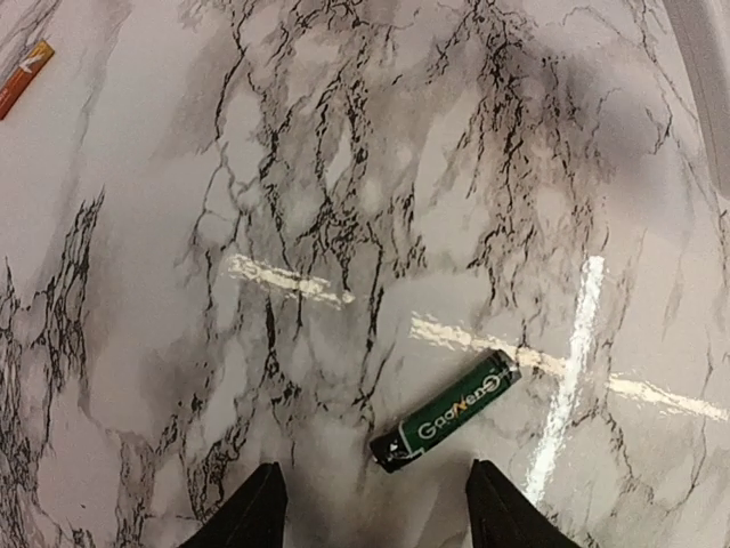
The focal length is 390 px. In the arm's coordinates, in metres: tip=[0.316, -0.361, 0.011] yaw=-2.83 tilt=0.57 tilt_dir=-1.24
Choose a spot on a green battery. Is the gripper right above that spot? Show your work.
Green battery: pixel (427, 427)
Going straight down, the gripper lands at: (376, 478)
Gap right in the image ≈ 0.013 m
Gap up in the image ≈ 0.016 m
Image right, in the arm's axes = (cos(yaw), sin(yaw)) = (cos(-2.83), sin(-2.83)) = (-0.952, -0.307)
Image up, in the arm's axes = (-sin(yaw), cos(yaw)) = (0.307, -0.952)
Move = gap right * image right + gap up * image up = 0.013 * (-0.952, -0.307) + 0.016 * (0.307, -0.952) = (-0.007, -0.019) m
Goal = tip + move = (0.316, -0.361) + (-0.007, -0.019) = (0.309, -0.380) m
Distance to move = sqrt((-0.007)^2 + (-0.019)^2) = 0.02025 m
Lined up (within 0.02 m)? 0.02025 >= 0.02, so no
